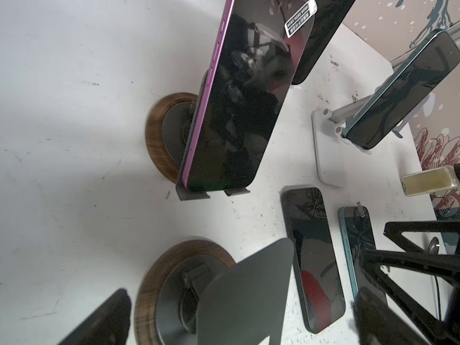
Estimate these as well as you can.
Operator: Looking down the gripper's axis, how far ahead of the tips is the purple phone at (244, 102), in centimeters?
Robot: 11cm.
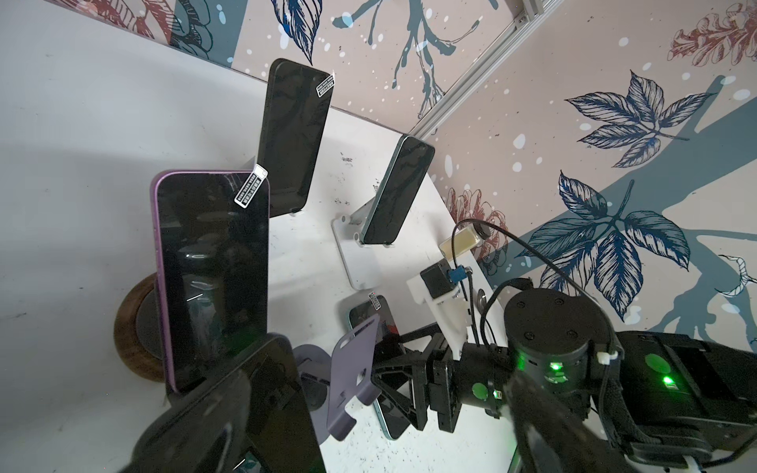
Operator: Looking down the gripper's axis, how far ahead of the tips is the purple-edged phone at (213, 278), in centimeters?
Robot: 9cm.
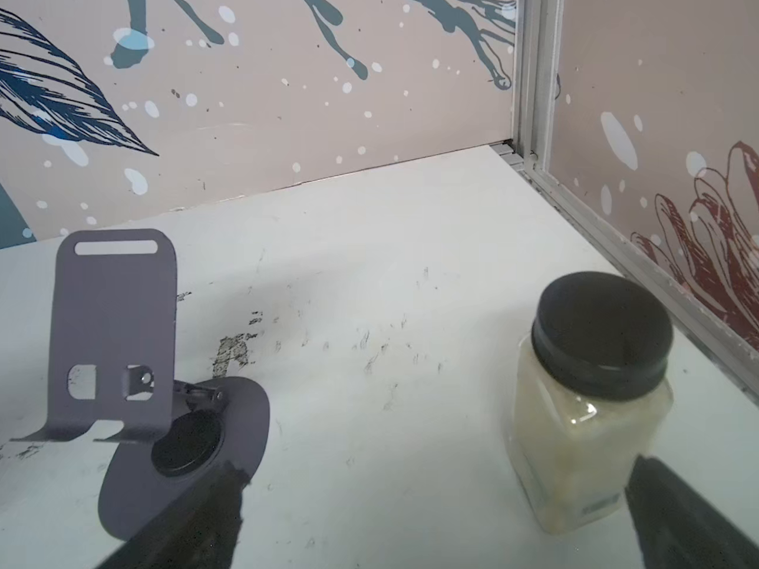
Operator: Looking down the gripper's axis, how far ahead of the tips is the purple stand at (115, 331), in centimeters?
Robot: 8cm.
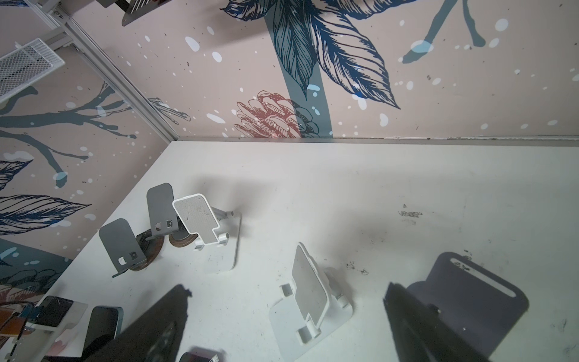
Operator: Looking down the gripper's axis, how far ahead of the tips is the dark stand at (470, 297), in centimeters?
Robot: 5cm.
